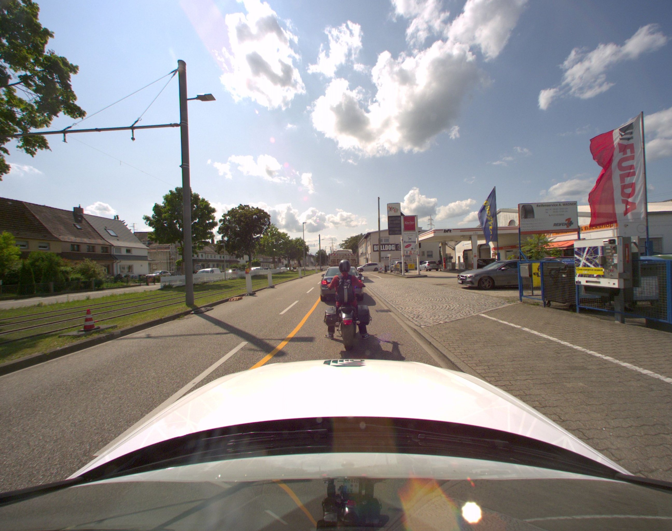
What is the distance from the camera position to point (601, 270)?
5372 millimetres

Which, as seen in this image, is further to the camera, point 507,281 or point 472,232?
point 472,232

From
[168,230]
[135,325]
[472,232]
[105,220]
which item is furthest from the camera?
[105,220]

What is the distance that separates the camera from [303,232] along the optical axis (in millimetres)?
42100

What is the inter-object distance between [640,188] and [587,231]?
19308mm

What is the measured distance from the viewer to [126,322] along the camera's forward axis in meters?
7.30

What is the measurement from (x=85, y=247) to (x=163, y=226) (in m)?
20.1

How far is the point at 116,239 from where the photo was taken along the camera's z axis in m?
38.6

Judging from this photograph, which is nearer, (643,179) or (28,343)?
(28,343)

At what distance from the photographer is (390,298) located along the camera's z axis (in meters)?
10.8

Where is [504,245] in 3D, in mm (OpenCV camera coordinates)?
(22552, -2503, 34658)

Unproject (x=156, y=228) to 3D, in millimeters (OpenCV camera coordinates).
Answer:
(-16822, -3238, 22970)

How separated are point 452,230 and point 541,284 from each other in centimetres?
2249

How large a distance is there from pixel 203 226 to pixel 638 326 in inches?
1136

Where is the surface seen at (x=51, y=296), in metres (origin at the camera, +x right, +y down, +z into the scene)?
(-22.79, 2.50, 19.82)

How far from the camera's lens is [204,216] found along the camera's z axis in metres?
24.8

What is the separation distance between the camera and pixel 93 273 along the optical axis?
24151 millimetres

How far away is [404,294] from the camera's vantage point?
1173 cm

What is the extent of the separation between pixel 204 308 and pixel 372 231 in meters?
42.2

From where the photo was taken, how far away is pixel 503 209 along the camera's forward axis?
1361 inches

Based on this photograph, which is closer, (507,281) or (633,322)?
(633,322)

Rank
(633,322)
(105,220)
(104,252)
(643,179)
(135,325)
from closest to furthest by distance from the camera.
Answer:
1. (633,322)
2. (135,325)
3. (643,179)
4. (104,252)
5. (105,220)

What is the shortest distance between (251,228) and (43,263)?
22369mm
